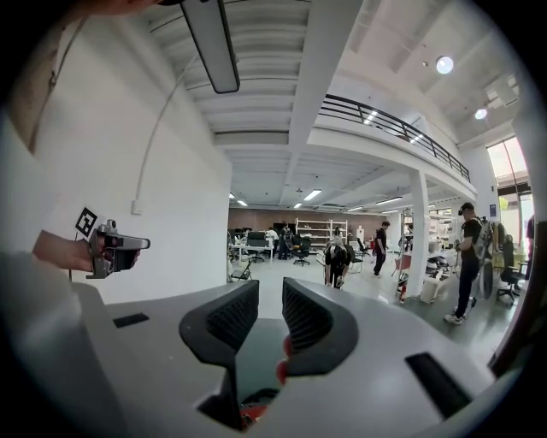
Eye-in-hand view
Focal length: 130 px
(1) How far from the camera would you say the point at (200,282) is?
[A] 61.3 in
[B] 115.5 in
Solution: A
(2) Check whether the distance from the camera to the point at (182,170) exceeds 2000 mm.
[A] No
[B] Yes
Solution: A
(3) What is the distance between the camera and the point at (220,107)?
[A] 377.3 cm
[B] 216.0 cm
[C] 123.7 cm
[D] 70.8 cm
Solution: C
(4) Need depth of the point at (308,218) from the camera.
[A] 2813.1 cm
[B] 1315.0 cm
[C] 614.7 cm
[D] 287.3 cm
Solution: C
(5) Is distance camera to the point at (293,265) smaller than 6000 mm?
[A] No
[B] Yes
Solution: B
